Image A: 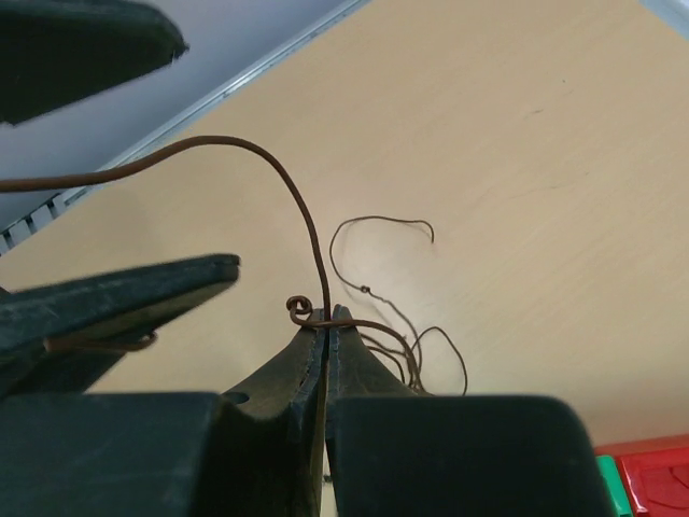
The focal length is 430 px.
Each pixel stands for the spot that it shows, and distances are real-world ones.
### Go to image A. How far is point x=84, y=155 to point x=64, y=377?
46.1 centimetres

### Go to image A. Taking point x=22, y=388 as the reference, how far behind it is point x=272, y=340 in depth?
28.6 centimetres

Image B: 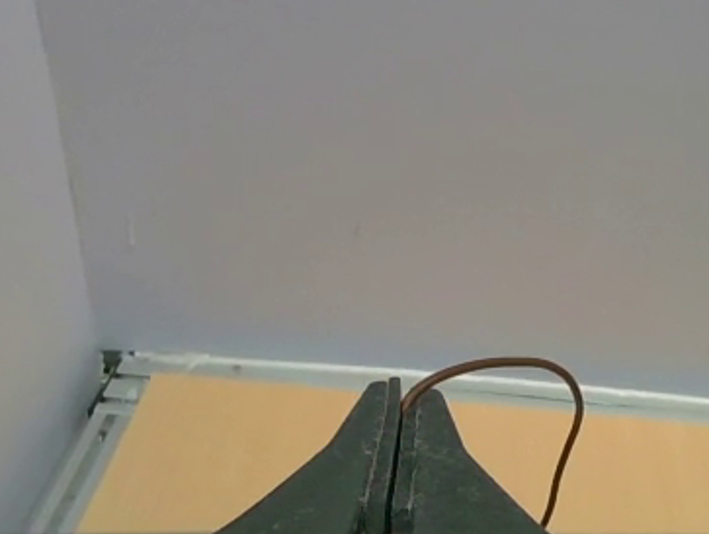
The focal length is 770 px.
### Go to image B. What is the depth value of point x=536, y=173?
54.9 centimetres

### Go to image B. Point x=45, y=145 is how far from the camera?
55.1 centimetres

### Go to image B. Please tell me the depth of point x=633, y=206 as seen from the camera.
55.2 centimetres

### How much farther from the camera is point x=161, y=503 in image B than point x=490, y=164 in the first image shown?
11.9 centimetres

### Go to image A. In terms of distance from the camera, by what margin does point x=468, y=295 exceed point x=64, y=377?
26.4 centimetres

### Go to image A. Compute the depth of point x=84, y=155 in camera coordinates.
48.0 centimetres

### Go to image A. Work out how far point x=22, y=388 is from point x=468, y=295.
32.7 centimetres

